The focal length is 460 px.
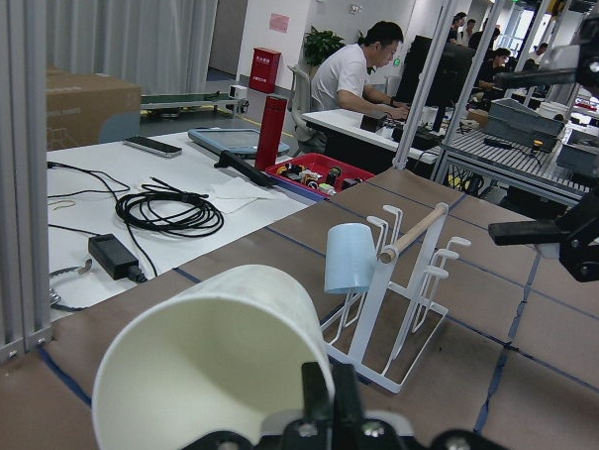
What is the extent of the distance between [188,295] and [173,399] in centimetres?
5.6

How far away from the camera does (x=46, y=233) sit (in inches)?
18.56

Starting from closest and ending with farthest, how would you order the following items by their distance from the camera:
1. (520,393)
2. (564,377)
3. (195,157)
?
(520,393)
(564,377)
(195,157)

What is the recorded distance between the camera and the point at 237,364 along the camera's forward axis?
8.44 inches

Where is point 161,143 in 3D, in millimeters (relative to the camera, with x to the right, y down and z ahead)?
(-441, -262, 1469)

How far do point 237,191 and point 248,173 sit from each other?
122 mm

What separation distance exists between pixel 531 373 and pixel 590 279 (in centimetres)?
42.7

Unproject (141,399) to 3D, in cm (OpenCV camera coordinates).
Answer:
(-6.1, 6.7, 17.5)

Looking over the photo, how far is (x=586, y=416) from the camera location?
0.590 metres

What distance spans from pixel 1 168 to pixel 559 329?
82.9 cm

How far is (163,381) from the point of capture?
0.187 m

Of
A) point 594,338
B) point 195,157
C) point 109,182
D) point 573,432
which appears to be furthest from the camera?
point 195,157

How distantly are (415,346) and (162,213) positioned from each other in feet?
2.128

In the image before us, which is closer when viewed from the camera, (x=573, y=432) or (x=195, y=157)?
(x=573, y=432)

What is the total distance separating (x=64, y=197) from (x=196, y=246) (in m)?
0.344

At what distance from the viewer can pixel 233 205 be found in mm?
1163

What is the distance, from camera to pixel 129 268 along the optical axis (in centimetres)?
79.7

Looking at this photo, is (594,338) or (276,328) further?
(594,338)

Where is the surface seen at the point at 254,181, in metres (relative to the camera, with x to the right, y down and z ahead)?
(-0.129, -0.125, 1.331)

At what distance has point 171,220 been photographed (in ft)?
3.357

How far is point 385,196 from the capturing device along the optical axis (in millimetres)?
1210

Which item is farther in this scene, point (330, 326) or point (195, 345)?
point (330, 326)

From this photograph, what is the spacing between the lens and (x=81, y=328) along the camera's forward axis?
1.859 ft
